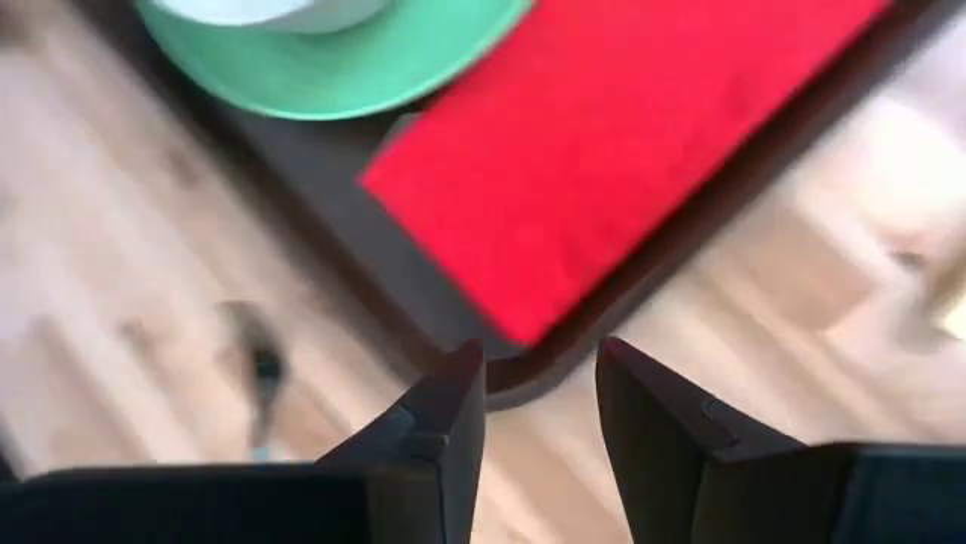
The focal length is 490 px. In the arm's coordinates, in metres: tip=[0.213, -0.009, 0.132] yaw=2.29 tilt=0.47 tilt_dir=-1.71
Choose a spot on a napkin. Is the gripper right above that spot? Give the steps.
Napkin: pixel (606, 136)
Where the gripper would land: (599, 310)
Error right in the picture ≈ 0.002 m
Error up in the picture ≈ 0.083 m
Picture right, in the arm's axes = (cos(yaw), sin(yaw)) = (cos(2.29), sin(2.29)) = (-0.659, 0.752)
Picture up, in the arm's axes = (-sin(yaw), cos(yaw)) = (-0.752, -0.659)
Move = error right × picture right + error up × picture up = 0.002 × (-0.659, 0.752) + 0.083 × (-0.752, -0.659) = (-0.064, -0.053) m
New position = tip + move = (0.213, -0.009) + (-0.064, -0.053) = (0.149, -0.062) m
Distance to move = √((-0.064)² + (-0.053)²) = 0.083 m
Lined up (within 0.02 m)? 0.083 ≥ 0.02, so no
